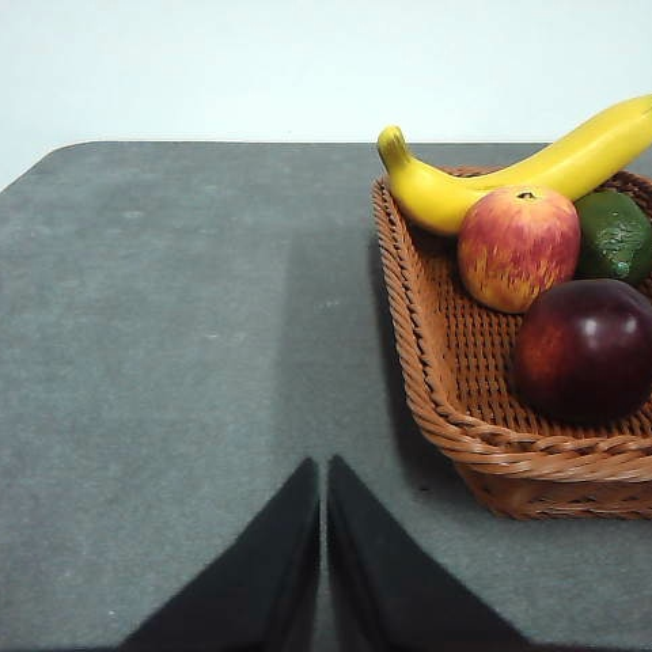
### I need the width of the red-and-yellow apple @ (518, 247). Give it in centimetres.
6.9 centimetres

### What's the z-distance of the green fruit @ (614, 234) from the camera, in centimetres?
36.4 centimetres

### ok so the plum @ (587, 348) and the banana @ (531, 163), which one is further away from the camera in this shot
the banana

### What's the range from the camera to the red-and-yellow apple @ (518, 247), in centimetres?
34.0 centimetres

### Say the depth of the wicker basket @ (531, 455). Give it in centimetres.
20.6 centimetres

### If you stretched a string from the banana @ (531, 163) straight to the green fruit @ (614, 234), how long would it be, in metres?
0.076 metres

